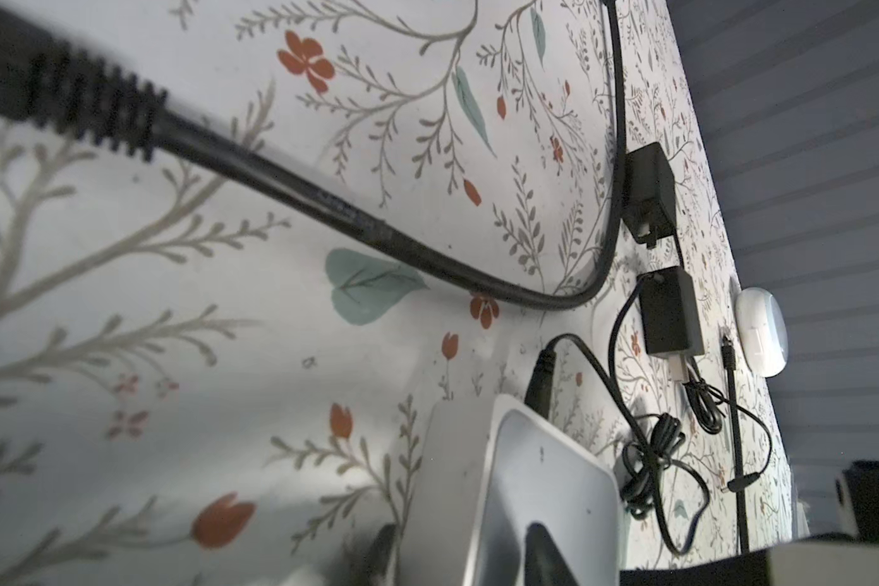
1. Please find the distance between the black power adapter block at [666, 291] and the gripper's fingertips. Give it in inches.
8.5
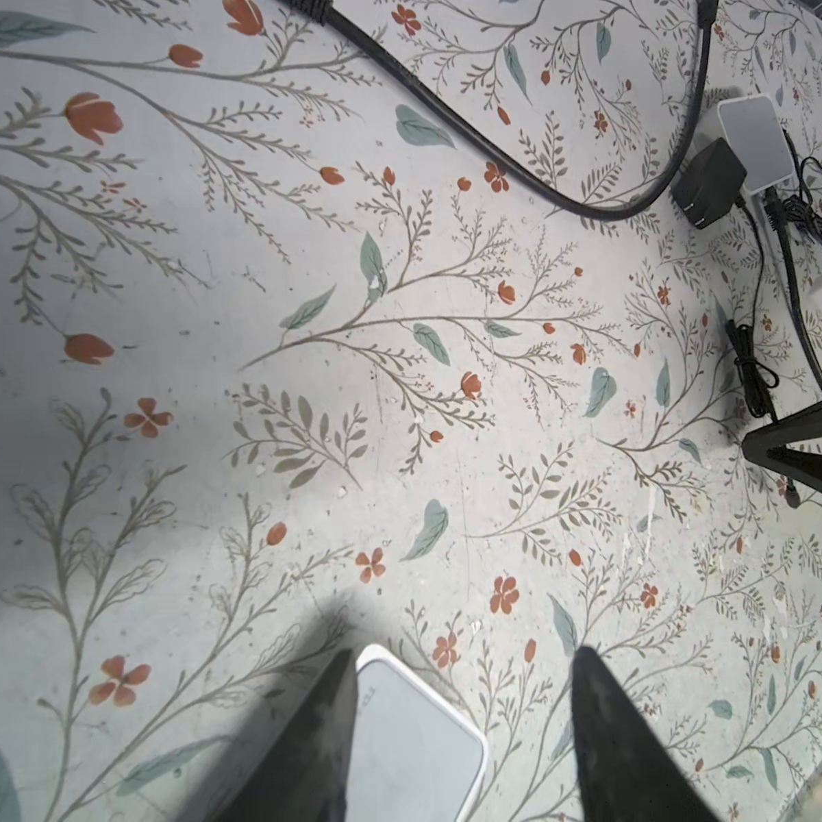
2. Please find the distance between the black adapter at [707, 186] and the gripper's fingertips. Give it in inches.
13.6
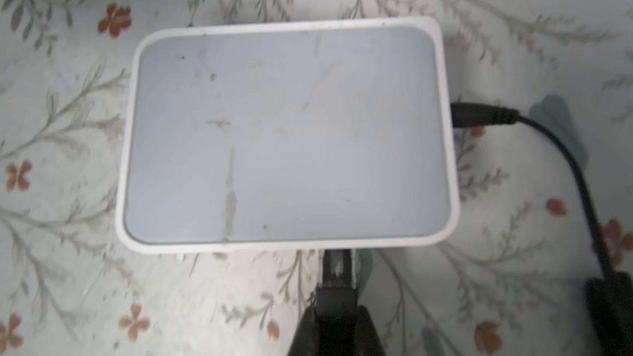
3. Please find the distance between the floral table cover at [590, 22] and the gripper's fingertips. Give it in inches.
6.2
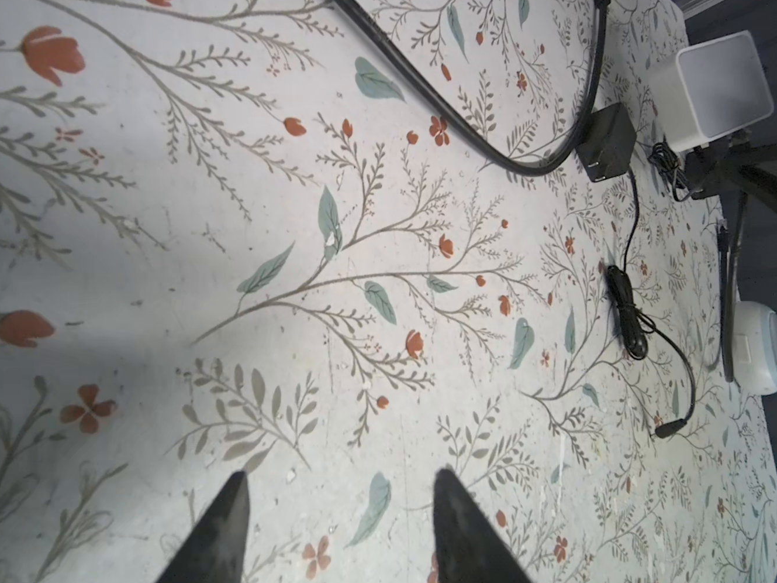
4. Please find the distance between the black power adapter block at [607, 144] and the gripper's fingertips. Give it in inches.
12.5
